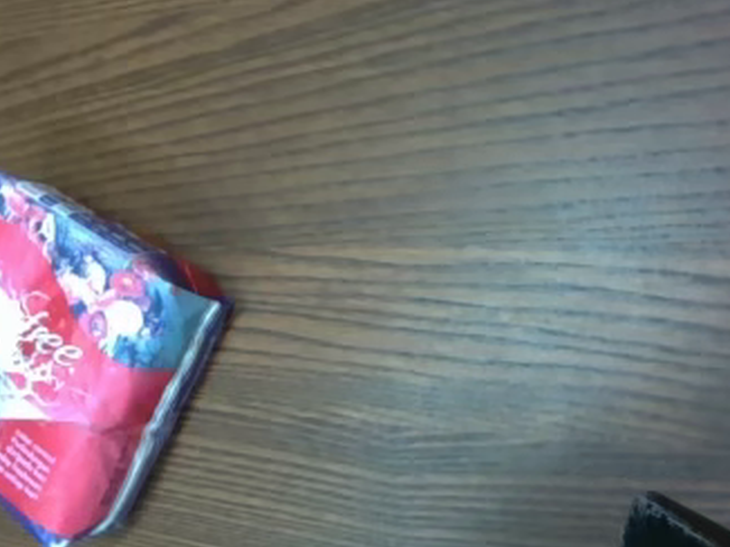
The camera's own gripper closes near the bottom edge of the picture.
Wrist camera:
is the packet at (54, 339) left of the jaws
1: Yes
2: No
1

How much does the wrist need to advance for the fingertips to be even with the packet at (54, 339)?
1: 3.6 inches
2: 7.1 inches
2

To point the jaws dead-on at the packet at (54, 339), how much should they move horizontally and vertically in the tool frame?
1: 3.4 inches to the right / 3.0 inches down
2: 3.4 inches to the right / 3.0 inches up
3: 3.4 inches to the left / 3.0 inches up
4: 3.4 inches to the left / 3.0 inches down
4

